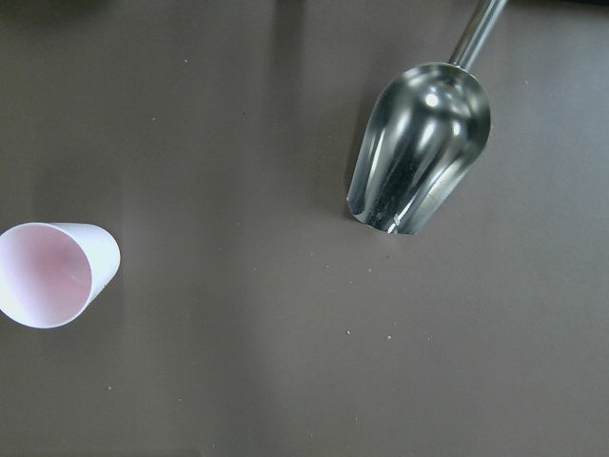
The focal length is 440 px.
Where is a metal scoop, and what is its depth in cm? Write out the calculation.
Pixel: (428, 129)
Edge pixels: (380, 94), (489, 130)
Apparent size = √((489 − 380)² + (130 − 94)²) = 115 px
Actual size ≈ 9.4 cm
Depth = focal length × actual size ÷ apparent size = 440 × 9.4 ÷ 115 = 36.0 cm
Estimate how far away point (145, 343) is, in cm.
40.8
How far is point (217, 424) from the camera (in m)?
0.422
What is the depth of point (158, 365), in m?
0.411
